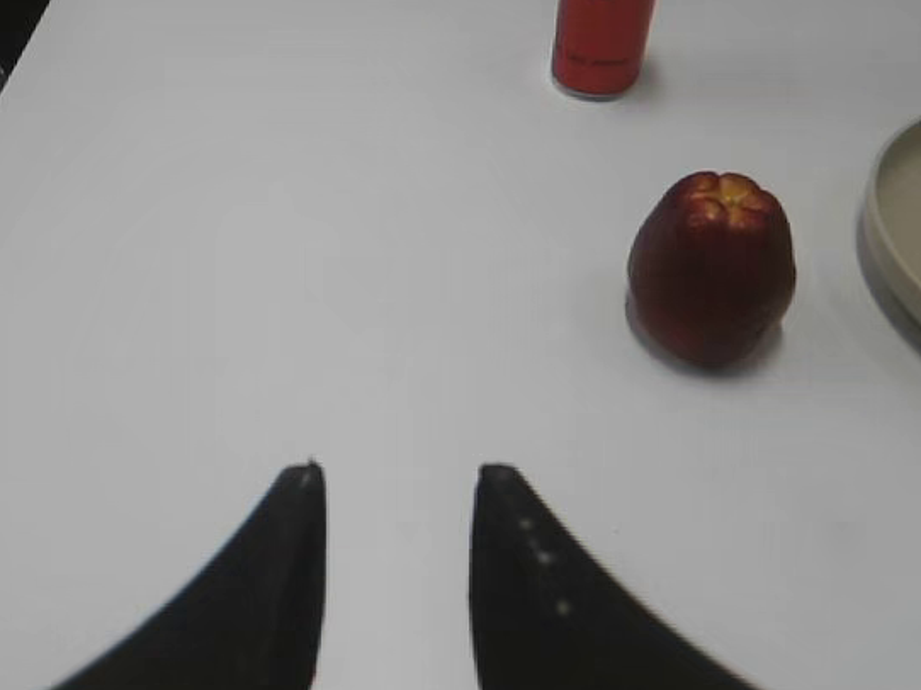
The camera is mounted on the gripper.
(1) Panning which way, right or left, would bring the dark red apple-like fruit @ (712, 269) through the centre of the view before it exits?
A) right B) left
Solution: A)
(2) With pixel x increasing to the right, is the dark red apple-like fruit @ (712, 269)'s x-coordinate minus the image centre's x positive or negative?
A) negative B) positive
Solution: B)
